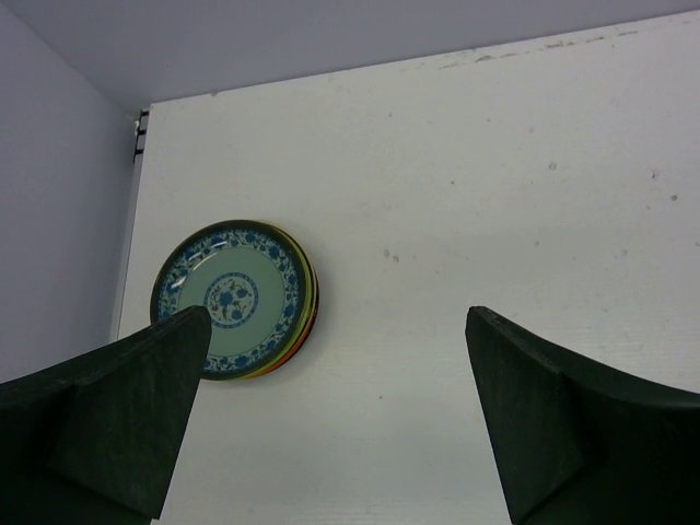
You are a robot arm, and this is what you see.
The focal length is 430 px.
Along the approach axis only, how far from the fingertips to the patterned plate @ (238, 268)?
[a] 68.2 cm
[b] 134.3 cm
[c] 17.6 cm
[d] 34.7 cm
c
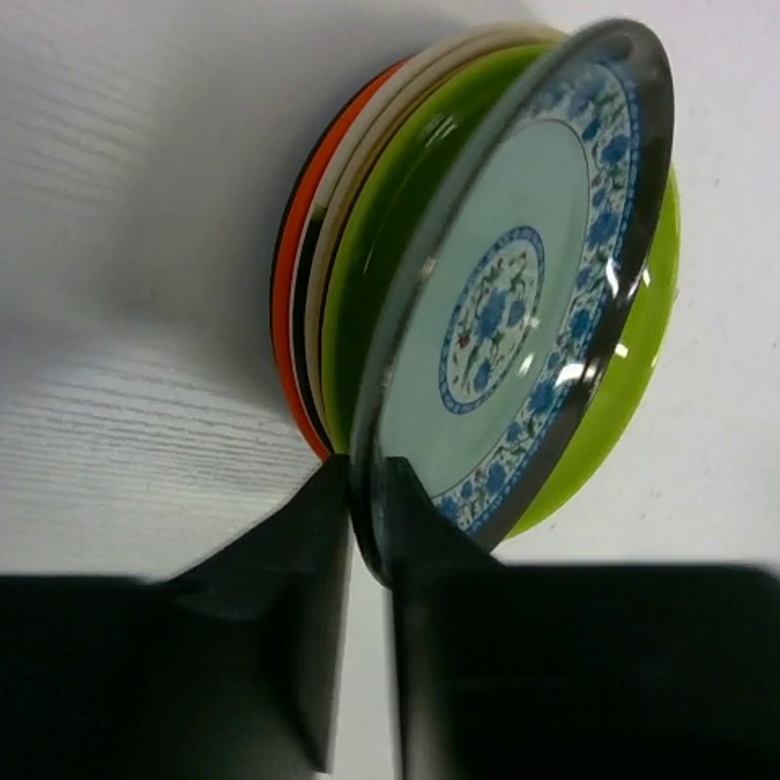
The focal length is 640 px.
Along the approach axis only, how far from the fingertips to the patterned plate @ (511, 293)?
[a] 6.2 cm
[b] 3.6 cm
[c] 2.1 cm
a
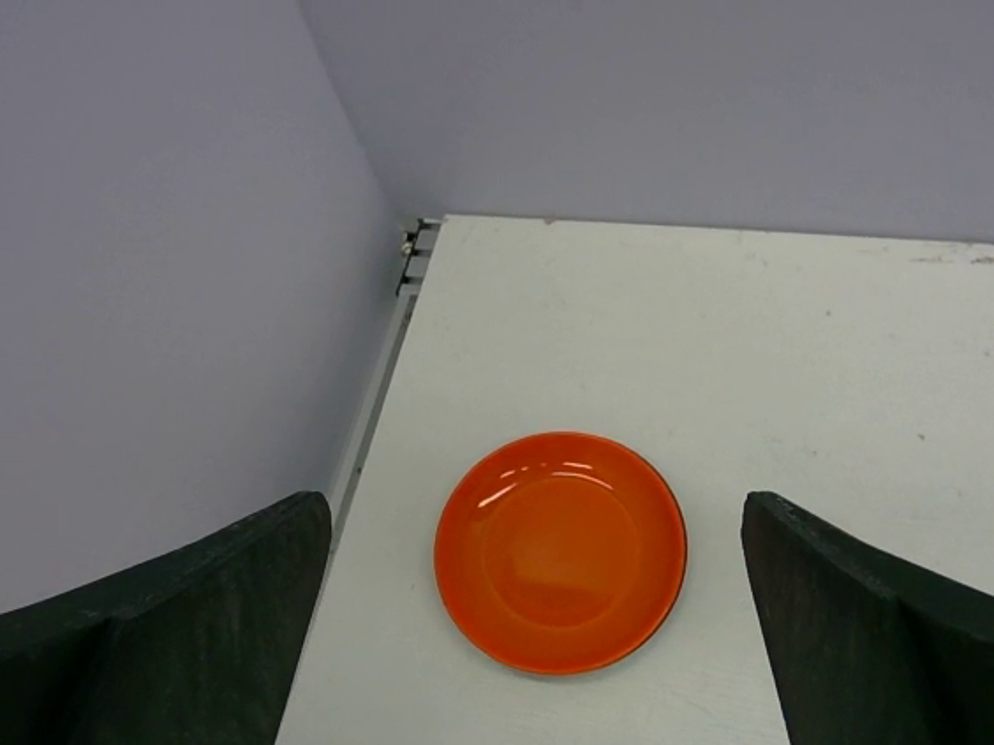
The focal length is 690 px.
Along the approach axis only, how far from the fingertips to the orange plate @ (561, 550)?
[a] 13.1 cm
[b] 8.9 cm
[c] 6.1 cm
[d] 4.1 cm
a
